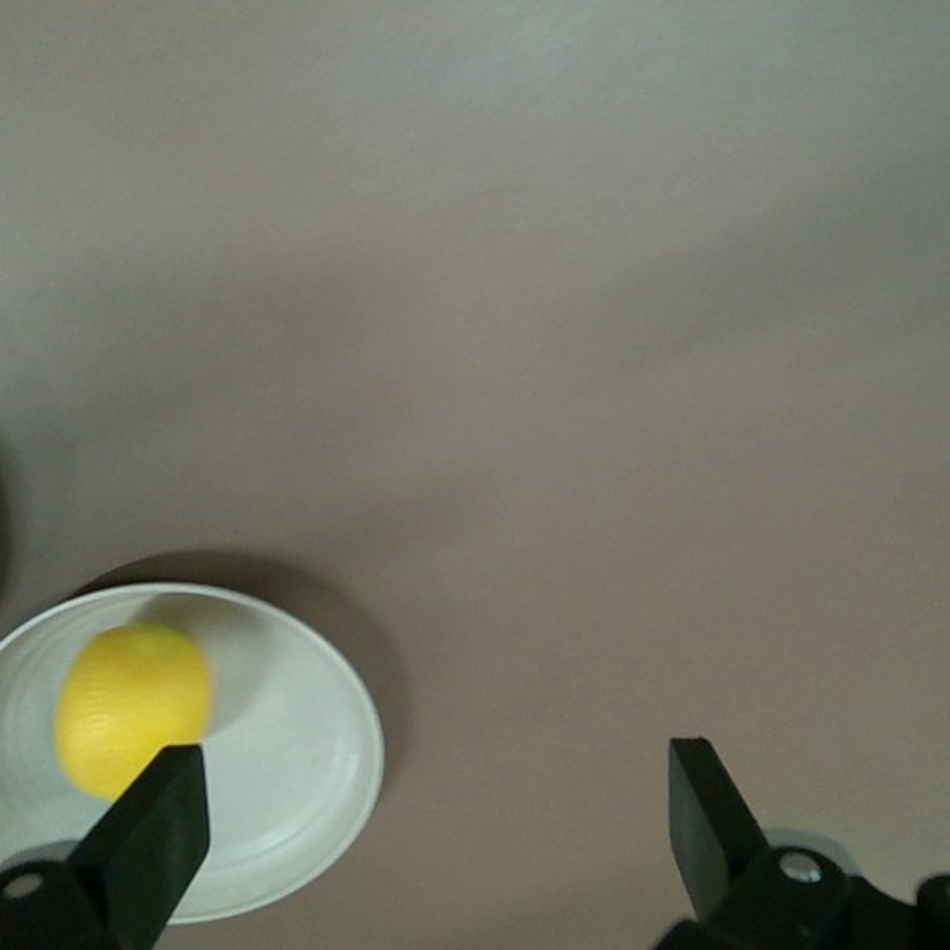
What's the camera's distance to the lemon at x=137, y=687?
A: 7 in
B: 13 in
B
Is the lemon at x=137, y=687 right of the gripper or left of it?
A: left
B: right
A
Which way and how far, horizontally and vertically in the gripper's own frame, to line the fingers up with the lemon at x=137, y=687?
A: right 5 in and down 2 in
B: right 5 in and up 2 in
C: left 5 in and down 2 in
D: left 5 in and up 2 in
C
